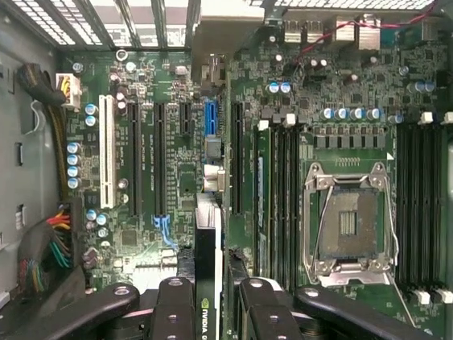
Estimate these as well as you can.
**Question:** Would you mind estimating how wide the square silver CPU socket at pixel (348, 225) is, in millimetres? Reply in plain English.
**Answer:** The physical width of the square silver CPU socket at pixel (348, 225) comes out to 78 millimetres.

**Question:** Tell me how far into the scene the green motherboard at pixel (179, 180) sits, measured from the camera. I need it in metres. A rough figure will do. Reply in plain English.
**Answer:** In camera coordinates, the green motherboard at pixel (179, 180) has a depth of 0.26 metres.

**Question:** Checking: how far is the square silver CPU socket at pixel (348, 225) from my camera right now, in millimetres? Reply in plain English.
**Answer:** The estimated depth of the square silver CPU socket at pixel (348, 225) from the camera is 265 millimetres.

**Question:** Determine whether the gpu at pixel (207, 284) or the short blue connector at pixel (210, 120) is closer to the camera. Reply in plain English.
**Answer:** Comparing the gpu at pixel (207, 284) and the short blue connector at pixel (210, 120), the smaller distance from the camera belongs to the gpu.

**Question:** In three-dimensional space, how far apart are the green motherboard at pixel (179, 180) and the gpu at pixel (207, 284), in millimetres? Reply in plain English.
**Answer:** Measured point to point, the green motherboard at pixel (179, 180) and the gpu at pixel (207, 284) are 134 millimetres apart.

